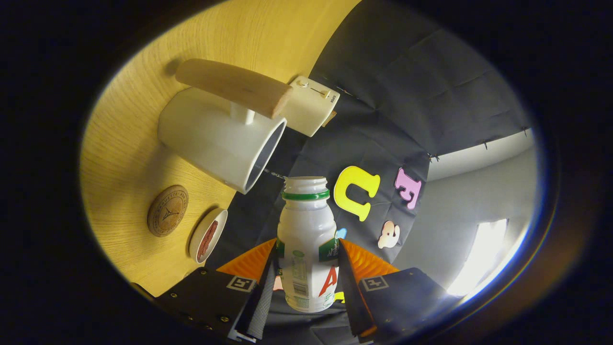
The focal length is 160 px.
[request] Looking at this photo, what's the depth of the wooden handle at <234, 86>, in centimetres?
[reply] 4.8cm
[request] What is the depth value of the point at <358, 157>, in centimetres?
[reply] 80.7cm
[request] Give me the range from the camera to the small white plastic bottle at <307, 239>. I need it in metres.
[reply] 0.105m
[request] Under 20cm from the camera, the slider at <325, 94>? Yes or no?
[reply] no
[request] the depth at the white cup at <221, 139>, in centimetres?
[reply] 7.5cm
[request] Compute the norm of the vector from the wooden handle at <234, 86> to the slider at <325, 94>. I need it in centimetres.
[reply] 38.3cm
